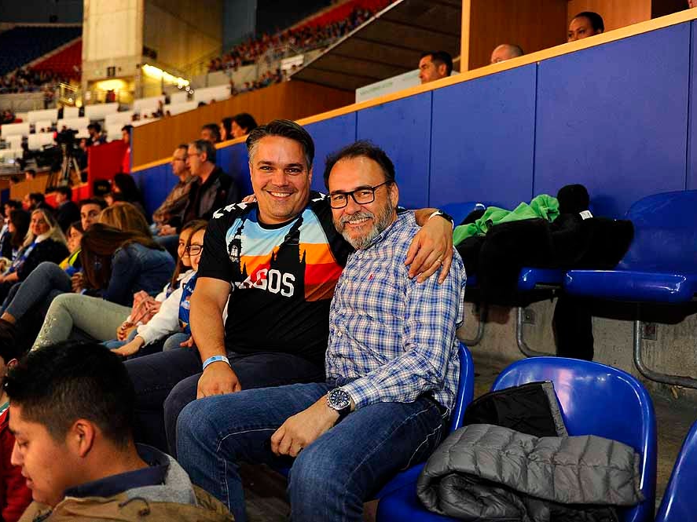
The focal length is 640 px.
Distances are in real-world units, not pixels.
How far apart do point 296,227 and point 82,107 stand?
18329mm

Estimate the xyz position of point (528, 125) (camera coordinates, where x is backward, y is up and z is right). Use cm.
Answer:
(-296, 64, 84)

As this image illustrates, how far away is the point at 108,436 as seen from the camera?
96 centimetres

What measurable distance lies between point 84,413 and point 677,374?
2289mm

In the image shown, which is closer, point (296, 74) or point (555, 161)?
point (555, 161)

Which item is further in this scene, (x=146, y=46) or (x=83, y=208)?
(x=146, y=46)

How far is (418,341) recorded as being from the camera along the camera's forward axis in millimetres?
1344

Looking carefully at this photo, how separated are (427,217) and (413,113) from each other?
2.09 m

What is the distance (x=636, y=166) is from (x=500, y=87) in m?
0.83

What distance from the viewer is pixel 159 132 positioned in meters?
8.13

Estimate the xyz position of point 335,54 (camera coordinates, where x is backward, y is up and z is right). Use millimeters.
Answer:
(-6436, 2094, -135)

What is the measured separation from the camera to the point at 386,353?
4.64ft

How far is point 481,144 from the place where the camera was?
10.5ft

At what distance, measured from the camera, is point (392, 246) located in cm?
150

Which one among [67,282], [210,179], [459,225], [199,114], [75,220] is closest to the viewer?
[459,225]

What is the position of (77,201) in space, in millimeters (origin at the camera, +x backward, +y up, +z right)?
(-8954, 837, -3798)

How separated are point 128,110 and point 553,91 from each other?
1650 centimetres

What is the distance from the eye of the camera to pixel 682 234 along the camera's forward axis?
2233 mm

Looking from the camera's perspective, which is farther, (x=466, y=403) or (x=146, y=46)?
(x=146, y=46)

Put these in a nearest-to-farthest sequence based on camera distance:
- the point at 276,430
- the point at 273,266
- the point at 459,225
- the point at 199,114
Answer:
1. the point at 276,430
2. the point at 273,266
3. the point at 459,225
4. the point at 199,114

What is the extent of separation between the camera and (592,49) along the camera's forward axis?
2690 millimetres

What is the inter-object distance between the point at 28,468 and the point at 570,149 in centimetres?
246

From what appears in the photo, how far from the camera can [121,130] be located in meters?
15.8
